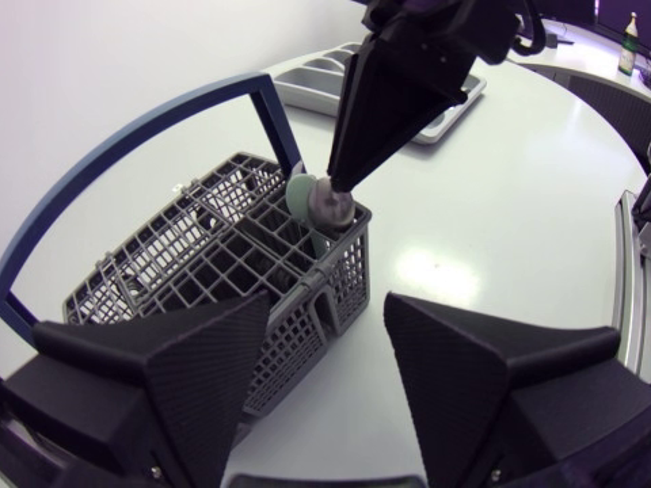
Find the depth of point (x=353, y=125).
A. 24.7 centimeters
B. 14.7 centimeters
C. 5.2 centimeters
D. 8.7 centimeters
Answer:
B. 14.7 centimeters
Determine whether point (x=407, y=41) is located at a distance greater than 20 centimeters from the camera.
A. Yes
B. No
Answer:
B. No
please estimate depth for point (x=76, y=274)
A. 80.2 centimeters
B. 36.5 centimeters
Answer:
B. 36.5 centimeters
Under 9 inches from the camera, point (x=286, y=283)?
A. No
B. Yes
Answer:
B. Yes
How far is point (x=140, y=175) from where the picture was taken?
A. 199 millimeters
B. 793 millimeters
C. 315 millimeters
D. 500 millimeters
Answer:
D. 500 millimeters
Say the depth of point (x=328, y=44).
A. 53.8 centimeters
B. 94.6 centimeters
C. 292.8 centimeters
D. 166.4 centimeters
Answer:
B. 94.6 centimeters
